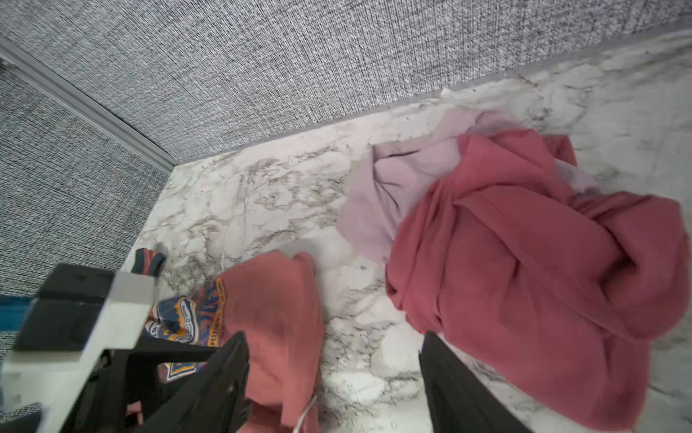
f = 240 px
Prompt: What lateral offset separates the red cloth at (546, 277) from the gripper's fingertips (inches)? Answer in JSON. Count right as positive.
Response: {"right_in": 6.4}

Prompt: How far ahead, along the approach direction, is the red cloth at (546, 277) from the gripper fingers (inches)? Answer in JSON.
Response: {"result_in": 3.1}

